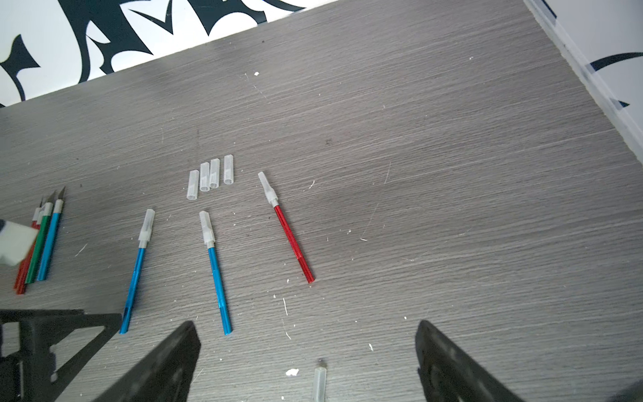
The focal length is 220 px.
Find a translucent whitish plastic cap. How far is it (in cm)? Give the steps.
Location: (193, 183)
Edges: (191, 200), (194, 169)
Span in the image = √((194 - 191)² + (200 - 169)²) = 31 px
Actual span ≈ 4.3 cm
Distance = focal length · actual span / span in the image = 220 · 4.3 / 31 = 30.5 cm
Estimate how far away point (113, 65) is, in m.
0.475
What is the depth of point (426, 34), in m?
0.336
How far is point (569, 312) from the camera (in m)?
0.199
